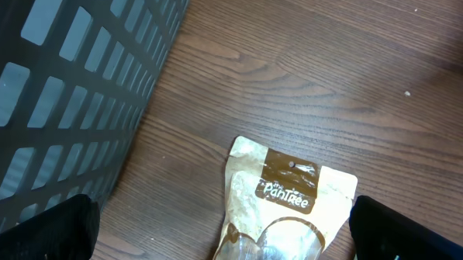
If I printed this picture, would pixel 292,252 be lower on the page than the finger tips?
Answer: Yes.
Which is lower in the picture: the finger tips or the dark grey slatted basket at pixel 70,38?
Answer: The finger tips.
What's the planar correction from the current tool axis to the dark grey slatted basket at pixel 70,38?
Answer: Left by 0.071 m, up by 0.055 m.
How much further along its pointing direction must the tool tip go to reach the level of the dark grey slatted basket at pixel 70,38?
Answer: About 0.058 m.
